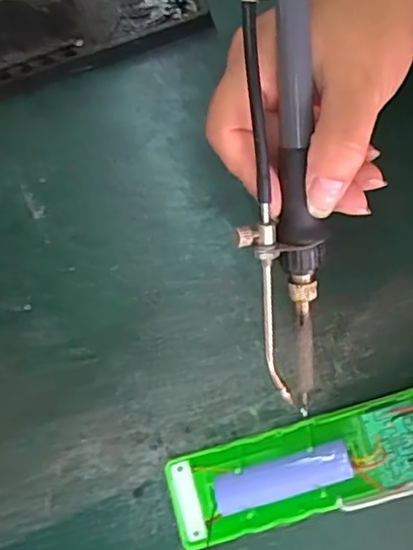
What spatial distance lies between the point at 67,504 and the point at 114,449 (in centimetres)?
3.5

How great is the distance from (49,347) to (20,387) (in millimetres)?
25

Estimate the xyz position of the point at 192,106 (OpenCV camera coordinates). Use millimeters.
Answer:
(-8, -97, 352)

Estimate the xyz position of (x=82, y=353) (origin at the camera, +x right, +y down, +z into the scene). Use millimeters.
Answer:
(-64, 40, 347)

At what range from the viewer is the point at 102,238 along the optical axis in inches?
13.79

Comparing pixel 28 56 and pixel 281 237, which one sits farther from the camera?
pixel 28 56

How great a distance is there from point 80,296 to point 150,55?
0.465ft

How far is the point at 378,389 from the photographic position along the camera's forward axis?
329 millimetres

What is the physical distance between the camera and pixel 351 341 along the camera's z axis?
1.090 feet

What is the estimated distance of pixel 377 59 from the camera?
227mm

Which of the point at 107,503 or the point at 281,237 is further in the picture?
the point at 107,503

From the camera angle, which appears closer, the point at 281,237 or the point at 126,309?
the point at 281,237

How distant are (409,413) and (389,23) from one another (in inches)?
7.14

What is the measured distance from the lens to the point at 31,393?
0.349 m

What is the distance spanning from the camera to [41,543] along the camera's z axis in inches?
13.52

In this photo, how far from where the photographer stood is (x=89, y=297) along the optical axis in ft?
1.147

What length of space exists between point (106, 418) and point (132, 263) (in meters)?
0.081

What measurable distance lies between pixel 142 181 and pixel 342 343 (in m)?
0.141

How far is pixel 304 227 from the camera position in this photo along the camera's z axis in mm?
244

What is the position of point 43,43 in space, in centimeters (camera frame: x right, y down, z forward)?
(-8.8, -12.7, 34.0)

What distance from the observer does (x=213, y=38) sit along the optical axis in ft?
1.161
